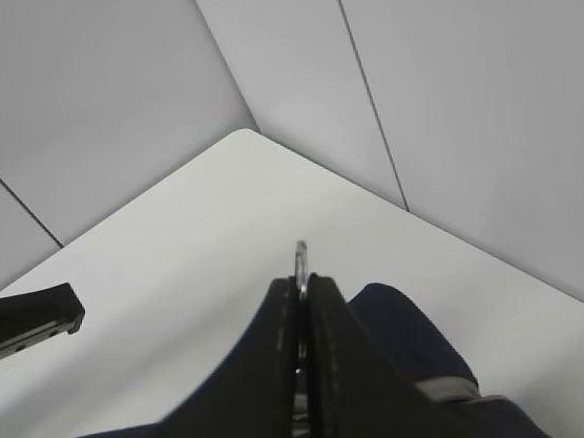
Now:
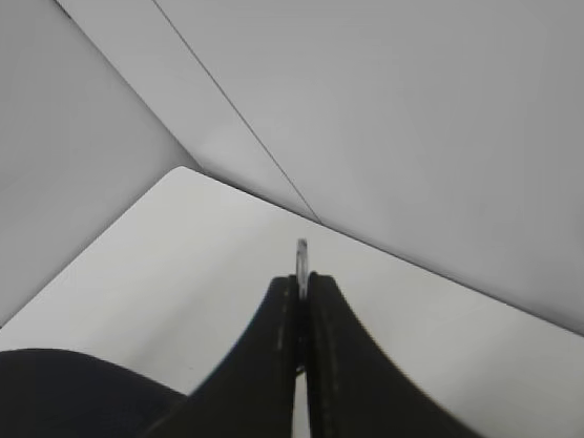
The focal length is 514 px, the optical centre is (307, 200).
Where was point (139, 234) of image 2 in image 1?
[209, 185]
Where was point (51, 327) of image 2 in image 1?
[125, 254]
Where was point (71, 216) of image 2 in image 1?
[141, 155]
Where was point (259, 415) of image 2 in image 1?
on the gripper
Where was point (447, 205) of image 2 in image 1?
[574, 227]
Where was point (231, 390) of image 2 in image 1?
on the gripper
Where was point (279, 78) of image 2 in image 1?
[452, 100]
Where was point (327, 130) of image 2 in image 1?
[476, 147]
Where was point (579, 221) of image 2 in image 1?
out of view
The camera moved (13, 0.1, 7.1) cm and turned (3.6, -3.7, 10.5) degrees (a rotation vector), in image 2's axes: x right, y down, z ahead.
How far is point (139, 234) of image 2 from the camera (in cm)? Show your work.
Match in image 1: (209, 185)
Lens distortion: small
Without the rotation = (209, 185) rotated by (-3.6, 3.7, -10.5) degrees = (245, 232)
Parallax in x = 245 - 139 = 106 px
Pixels from centre = 245 - 307 = -62 px
Depth = (focal length · move right - pixels from centre · move ahead) / parallax = (514 · 13 - (-62) · 7.1) / 106 = (6682 - (-440.2)) / 106 = 7122.2 / 106 = 67.2 cm
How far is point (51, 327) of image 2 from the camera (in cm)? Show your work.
Match in image 1: (125, 254)
Lens distortion: small
Without the rotation = (125, 254) rotated by (-3.6, 3.7, -10.5) degrees = (175, 314)
Parallax in x = 175 - 51 = 124 px
Pixels from centre = 175 - 307 = -132 px
Depth = (focal length · move right - pixels from centre · move ahead) / parallax = (514 · 13 - (-132) · 7.1) / 124 = (6682 - (-937.2)) / 124 = 7619.2 / 124 = 61.4 cm
